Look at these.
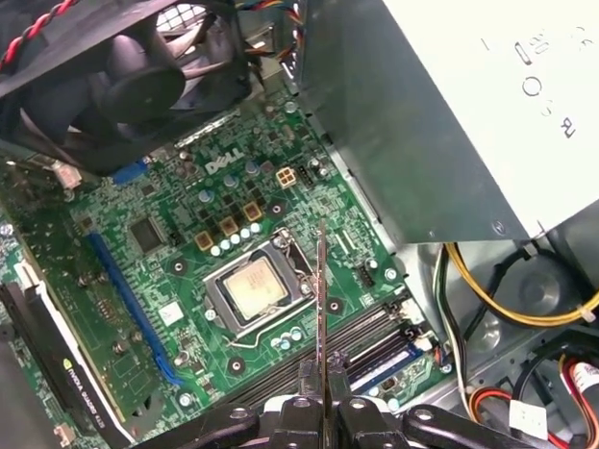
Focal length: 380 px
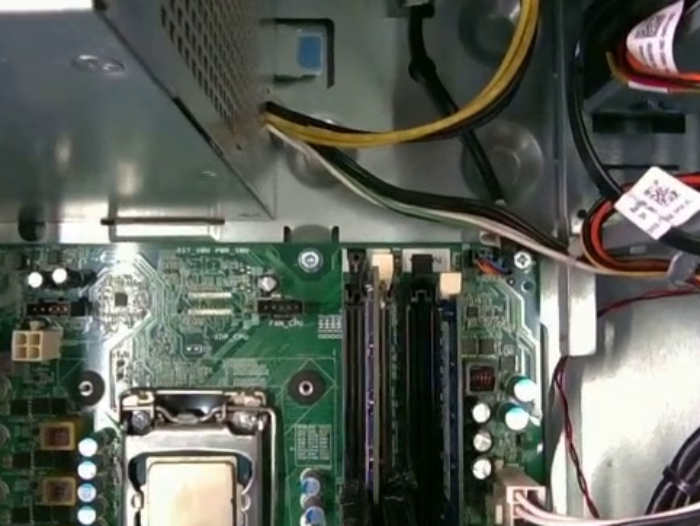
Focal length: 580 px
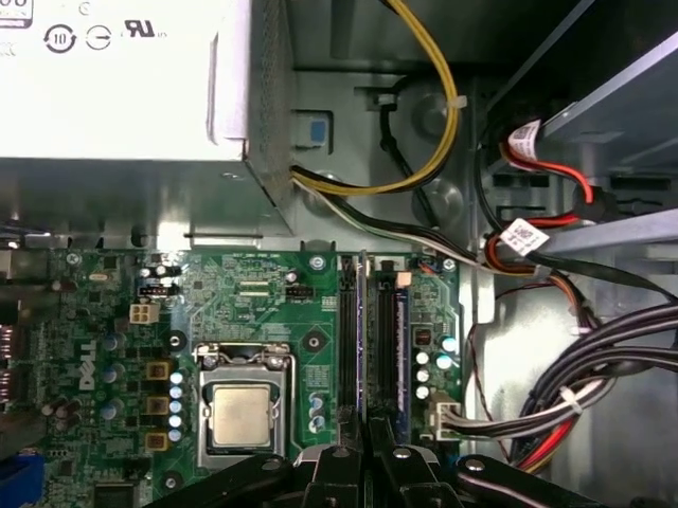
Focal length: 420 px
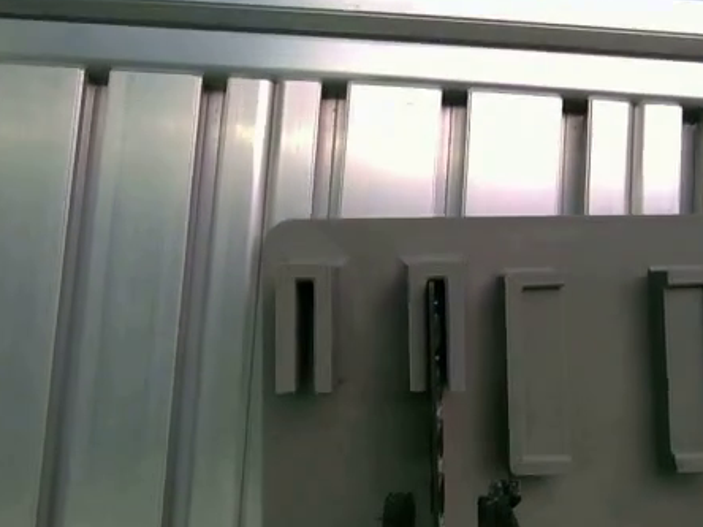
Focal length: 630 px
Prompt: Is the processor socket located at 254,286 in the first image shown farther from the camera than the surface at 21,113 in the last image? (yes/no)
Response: yes

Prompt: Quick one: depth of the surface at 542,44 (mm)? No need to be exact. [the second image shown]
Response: 215 millimeters

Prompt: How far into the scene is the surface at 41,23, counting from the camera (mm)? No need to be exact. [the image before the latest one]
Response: 90 millimeters

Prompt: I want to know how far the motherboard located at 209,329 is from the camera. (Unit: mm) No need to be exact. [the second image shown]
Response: 196 millimeters

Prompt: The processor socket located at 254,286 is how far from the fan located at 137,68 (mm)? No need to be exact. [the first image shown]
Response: 146 millimeters

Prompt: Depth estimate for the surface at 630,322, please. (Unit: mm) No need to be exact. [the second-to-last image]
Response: 172 millimeters

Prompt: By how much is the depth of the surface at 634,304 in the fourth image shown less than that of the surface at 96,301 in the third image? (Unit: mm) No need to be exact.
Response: 37 millimeters

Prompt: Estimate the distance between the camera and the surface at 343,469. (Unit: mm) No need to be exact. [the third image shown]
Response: 98 millimeters

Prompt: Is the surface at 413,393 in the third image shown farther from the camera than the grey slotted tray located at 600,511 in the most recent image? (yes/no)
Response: yes

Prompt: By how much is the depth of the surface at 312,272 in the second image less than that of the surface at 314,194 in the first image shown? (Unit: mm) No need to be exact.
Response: 61 millimeters

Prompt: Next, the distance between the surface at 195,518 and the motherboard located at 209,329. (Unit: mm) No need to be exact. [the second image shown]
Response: 62 millimeters

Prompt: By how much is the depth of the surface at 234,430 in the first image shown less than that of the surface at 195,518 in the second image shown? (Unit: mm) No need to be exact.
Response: 95 millimeters

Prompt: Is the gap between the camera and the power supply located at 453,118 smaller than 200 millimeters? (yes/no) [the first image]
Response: yes

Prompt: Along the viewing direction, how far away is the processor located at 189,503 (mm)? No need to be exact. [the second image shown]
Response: 186 millimeters

